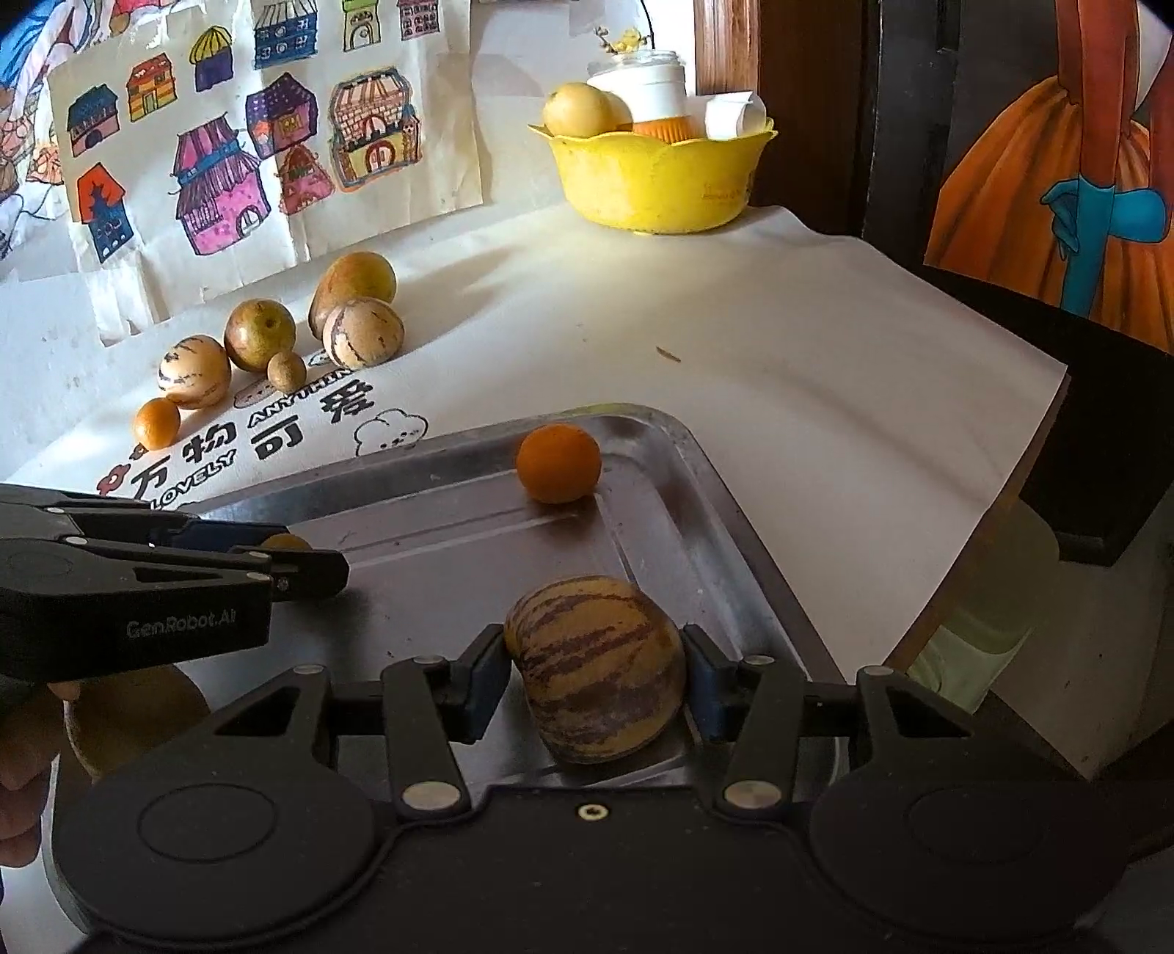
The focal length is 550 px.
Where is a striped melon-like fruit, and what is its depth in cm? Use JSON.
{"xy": [595, 668], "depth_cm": 11.2}
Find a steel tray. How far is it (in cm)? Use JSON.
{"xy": [661, 514], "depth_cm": 22.0}
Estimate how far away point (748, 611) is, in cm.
17.4
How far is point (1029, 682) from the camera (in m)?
0.700
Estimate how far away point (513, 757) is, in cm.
15.1
